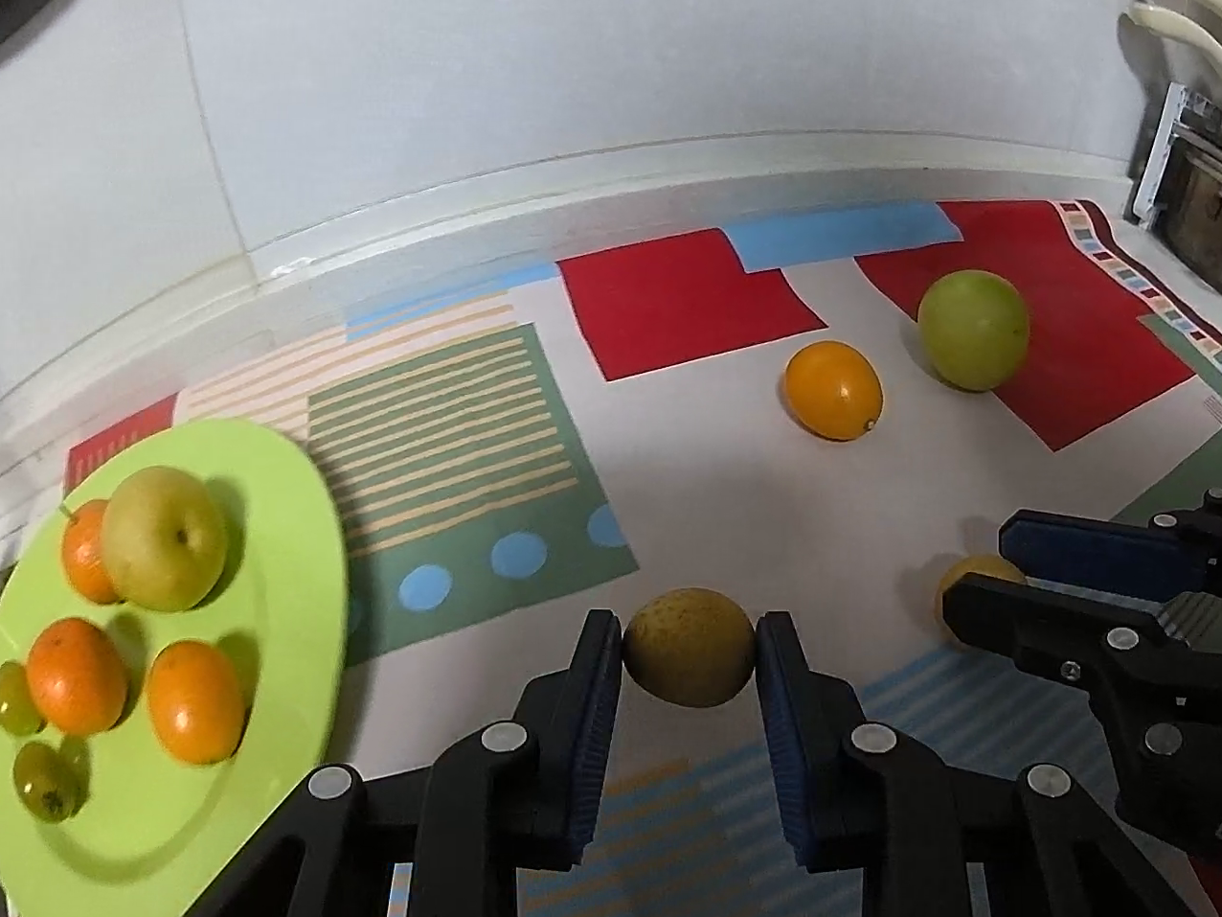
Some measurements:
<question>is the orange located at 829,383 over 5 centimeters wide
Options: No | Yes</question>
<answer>No</answer>
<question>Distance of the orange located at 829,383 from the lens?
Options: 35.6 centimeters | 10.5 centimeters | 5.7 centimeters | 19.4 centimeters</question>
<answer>19.4 centimeters</answer>
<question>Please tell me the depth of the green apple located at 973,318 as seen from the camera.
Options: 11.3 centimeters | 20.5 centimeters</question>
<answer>20.5 centimeters</answer>
